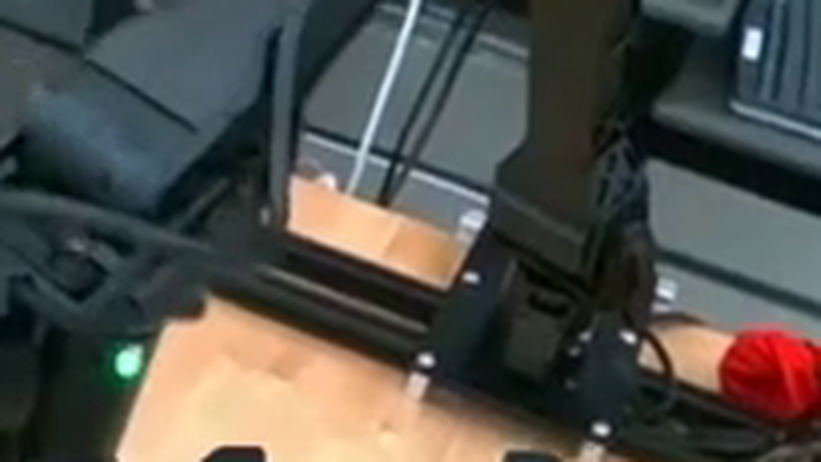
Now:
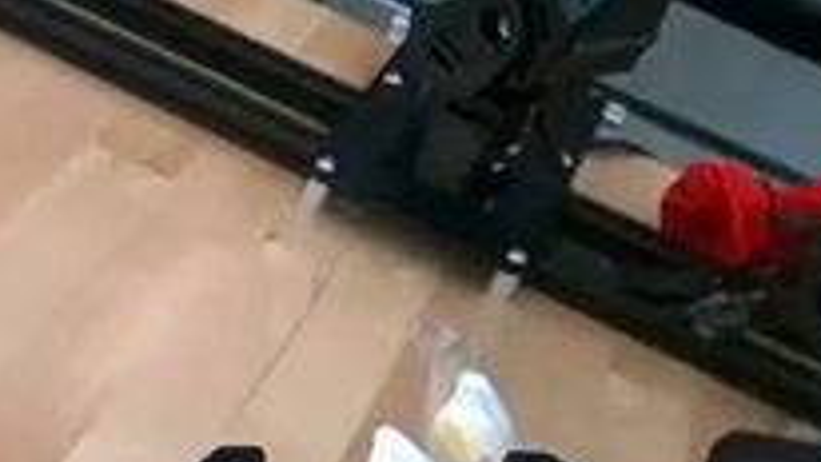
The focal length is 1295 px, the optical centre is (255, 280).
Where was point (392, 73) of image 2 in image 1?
[469, 273]
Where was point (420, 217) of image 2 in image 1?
[511, 400]
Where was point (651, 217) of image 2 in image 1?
[712, 382]
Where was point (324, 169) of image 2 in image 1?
[425, 364]
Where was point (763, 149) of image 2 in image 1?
[792, 283]
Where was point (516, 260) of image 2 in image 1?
[600, 432]
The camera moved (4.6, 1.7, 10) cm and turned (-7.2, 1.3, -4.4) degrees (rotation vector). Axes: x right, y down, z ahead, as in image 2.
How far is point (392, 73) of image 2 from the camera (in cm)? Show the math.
Same point in image 1: (469, 273)
Lens distortion: small
Corrected for the turn = (469, 273) rotated by (7.2, -1.3, 4.4) degrees = (447, 125)
Shift in x = 447 - 392 = 55 px
Pixels from centre = 447 - 255 = 192 px
Depth = (focal length * move right - pixels from centre * move ahead) / shift = (1295 * 4.6 - 192 * 10) / 55 = (5957 - 1920) / 55 = 4037 / 55 = 73.4 cm
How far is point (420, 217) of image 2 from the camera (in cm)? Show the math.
Same point in image 1: (511, 400)
Lens distortion: small
Corrected for the turn = (511, 400) rotated by (7.2, -1.3, 4.4) degrees = (476, 255)
Shift in x = 476 - 420 = 56 px
Pixels from centre = 476 - 255 = 221 px
Depth = (focal length * move right - pixels from centre * move ahead) / shift = (1295 * 4.6 - 221 * 10) / 56 = (5957 - 2210) / 56 = 3747 / 56 = 66.9 cm
